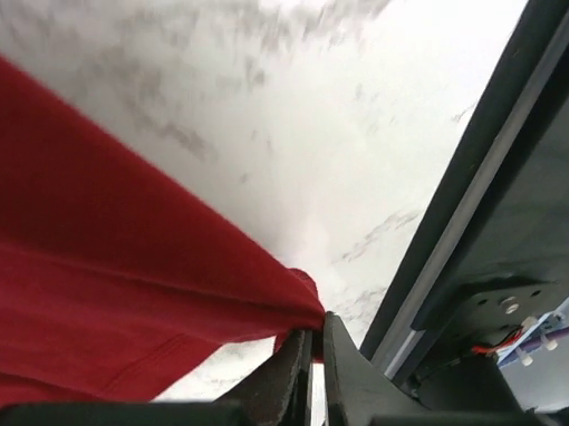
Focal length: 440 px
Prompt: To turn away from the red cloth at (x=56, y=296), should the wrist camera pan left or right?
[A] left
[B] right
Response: B

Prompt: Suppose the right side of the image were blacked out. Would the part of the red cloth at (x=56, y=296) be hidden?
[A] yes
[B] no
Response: B

